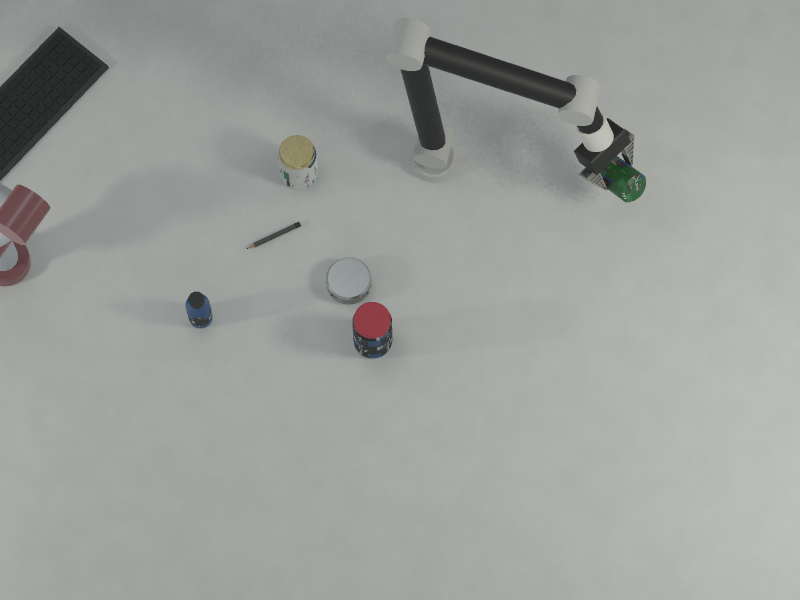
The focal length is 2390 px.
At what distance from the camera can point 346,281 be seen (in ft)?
14.62

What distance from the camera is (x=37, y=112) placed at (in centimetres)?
458.6

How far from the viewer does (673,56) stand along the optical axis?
4639mm

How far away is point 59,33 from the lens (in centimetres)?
463.5

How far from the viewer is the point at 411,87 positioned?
13.756 ft

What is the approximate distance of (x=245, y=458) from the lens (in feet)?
14.38

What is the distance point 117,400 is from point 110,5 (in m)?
0.81

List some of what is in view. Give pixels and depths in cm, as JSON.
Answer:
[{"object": "pencil", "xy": [275, 235], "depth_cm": 451.1}, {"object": "jar", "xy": [623, 180], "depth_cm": 436.3}]

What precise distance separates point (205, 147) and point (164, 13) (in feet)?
0.97

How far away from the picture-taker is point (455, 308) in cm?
447.5

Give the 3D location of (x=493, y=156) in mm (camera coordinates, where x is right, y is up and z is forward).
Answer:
(179, 275, 4573)

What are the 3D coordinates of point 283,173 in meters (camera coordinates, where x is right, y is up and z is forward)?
(-0.220, 0.239, 4.500)

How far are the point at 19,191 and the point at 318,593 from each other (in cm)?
90.4

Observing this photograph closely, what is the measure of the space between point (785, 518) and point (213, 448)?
105.4 cm

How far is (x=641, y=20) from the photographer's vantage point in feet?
15.30
